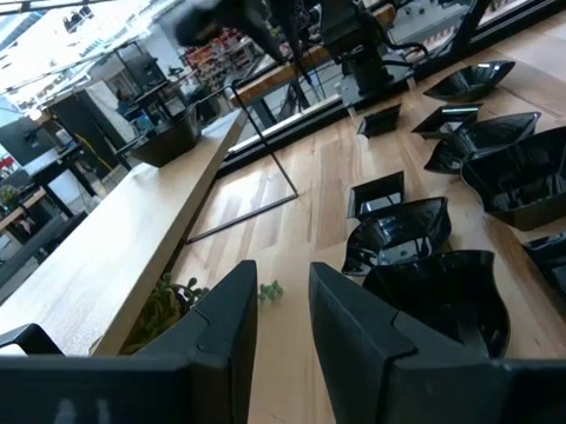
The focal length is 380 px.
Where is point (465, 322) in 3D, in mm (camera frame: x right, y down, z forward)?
(124, 76, 270)

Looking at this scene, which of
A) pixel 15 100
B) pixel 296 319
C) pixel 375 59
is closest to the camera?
pixel 296 319

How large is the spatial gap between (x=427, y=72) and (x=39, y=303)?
731 millimetres

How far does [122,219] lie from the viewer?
35.6cm

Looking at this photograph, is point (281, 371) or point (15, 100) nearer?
point (281, 371)

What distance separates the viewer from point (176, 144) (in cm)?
45.9

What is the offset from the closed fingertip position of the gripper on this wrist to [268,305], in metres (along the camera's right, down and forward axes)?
(-0.017, 0.075, 0.276)

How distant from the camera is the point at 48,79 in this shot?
176.22 inches

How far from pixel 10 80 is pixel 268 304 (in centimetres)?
528.6

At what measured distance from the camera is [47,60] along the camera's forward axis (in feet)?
14.525

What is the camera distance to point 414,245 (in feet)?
1.092

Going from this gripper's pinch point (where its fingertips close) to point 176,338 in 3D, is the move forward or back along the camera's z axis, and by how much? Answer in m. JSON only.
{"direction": "back", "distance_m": 0.048}

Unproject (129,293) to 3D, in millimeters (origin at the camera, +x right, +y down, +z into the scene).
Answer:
(-87, 47, 210)

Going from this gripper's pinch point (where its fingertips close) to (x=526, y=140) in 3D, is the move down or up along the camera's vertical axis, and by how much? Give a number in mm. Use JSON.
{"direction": "up", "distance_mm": 82}

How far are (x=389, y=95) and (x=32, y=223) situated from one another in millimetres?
4396

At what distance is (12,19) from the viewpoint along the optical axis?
13.650ft

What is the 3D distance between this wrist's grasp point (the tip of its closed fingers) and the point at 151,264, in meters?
0.154

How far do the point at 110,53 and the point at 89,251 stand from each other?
17.177ft

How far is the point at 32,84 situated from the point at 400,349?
18.128ft

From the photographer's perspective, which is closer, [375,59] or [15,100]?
[375,59]

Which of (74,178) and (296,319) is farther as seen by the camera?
(74,178)

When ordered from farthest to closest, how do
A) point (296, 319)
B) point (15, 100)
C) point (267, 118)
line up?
1. point (15, 100)
2. point (267, 118)
3. point (296, 319)

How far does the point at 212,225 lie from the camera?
0.679 metres

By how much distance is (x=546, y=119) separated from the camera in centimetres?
43.4

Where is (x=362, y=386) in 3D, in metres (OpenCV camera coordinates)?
(0.014, 0.032, 0.070)

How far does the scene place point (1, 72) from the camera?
13.781 feet

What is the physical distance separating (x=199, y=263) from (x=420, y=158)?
0.346 metres
